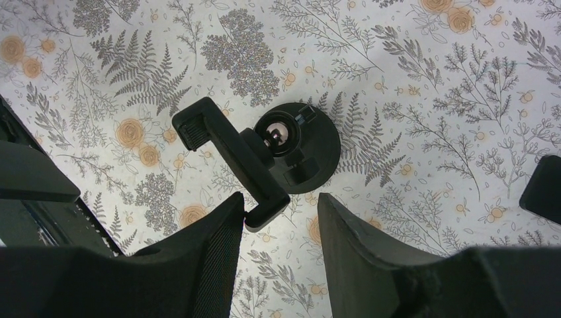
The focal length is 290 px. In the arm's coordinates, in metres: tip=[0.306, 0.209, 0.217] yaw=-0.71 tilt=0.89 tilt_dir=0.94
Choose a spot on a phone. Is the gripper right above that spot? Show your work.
Phone: pixel (540, 199)
Where the gripper would land: (281, 197)
Error right in the image ≈ 0.278 m
Error up in the image ≈ -0.023 m
Image right, in the arm's axes = (cos(yaw), sin(yaw)) = (cos(-0.71), sin(-0.71)) = (0.758, -0.652)
Image up, in the arm's axes = (-sin(yaw), cos(yaw)) = (0.652, 0.758)
Move = error right × image right + error up × image up = 0.278 × (0.758, -0.652) + (-0.023) × (0.652, 0.758) = (0.196, -0.199) m
New position = tip + move = (0.306, 0.209) + (0.196, -0.199) = (0.502, 0.010) m
Distance to move = √(0.196² + (-0.199)²) = 0.279 m
Lined up (within 0.02 m)? 0.279 ≥ 0.02, so no
